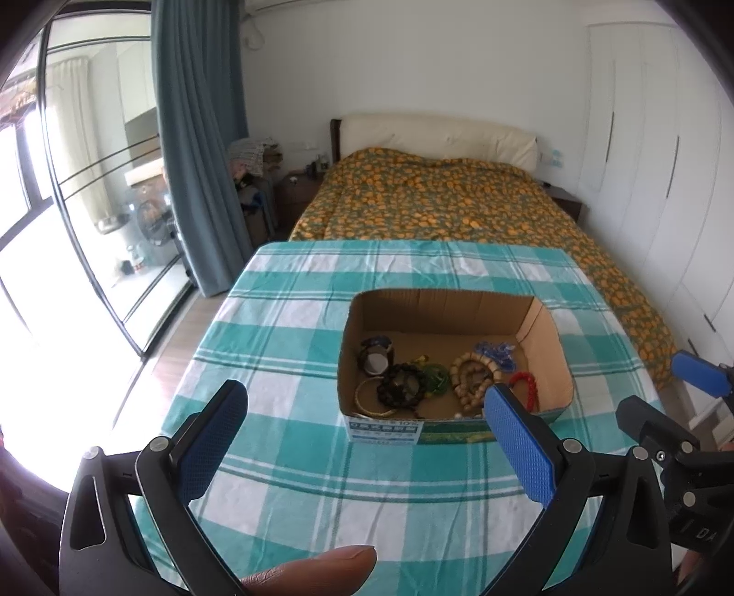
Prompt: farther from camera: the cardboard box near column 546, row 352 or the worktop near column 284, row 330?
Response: That's the worktop.

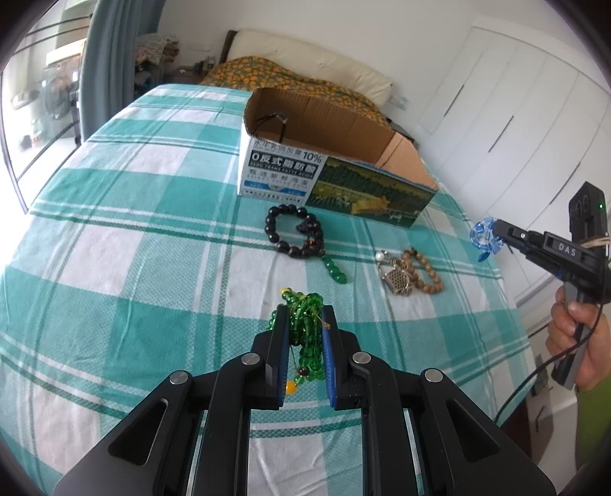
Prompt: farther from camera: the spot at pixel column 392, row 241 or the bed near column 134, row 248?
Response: That's the spot at pixel column 392, row 241.

